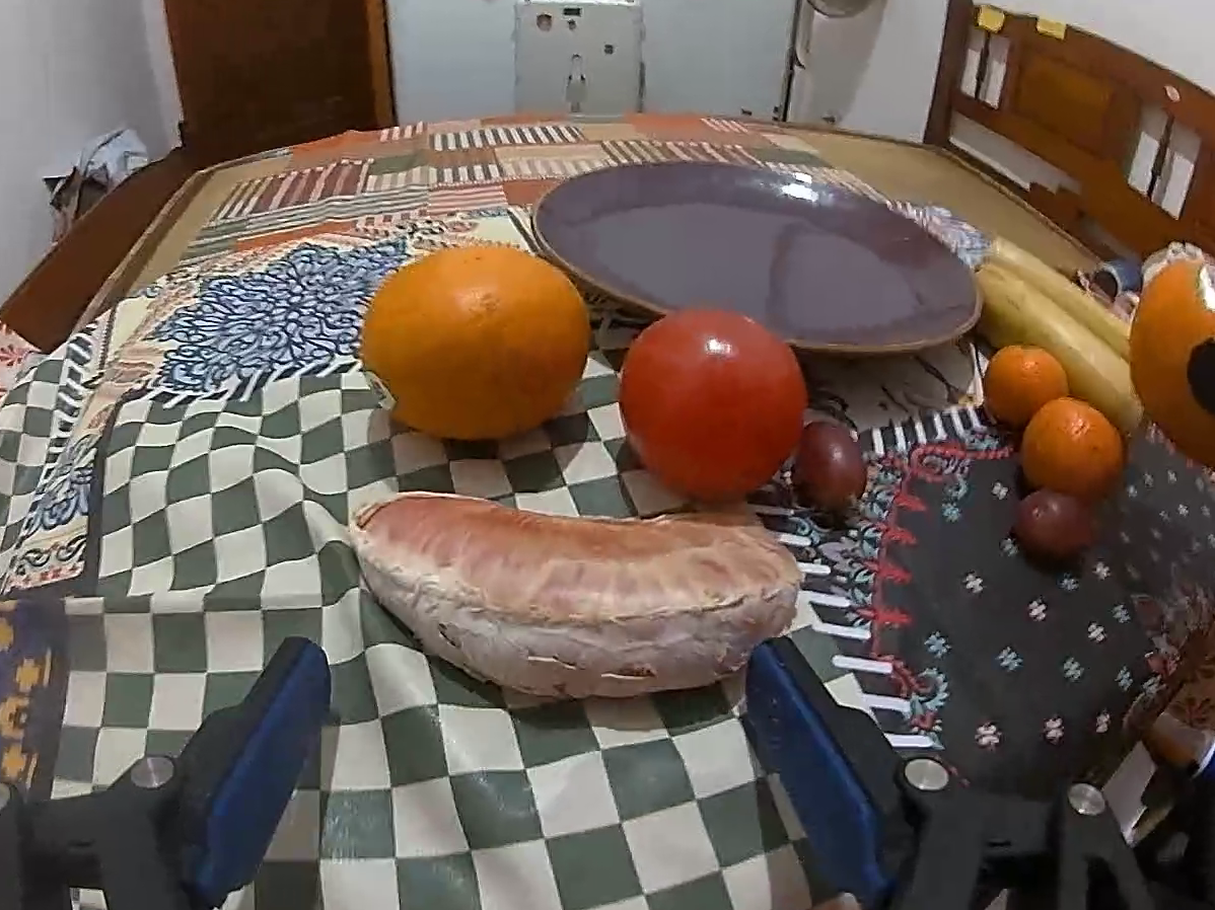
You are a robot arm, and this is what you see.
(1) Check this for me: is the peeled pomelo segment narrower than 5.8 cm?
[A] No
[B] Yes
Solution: B
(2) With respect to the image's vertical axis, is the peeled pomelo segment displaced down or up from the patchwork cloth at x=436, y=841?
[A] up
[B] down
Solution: A
